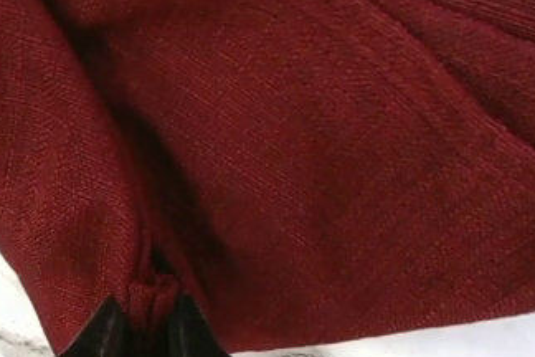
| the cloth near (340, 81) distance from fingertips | 6cm |
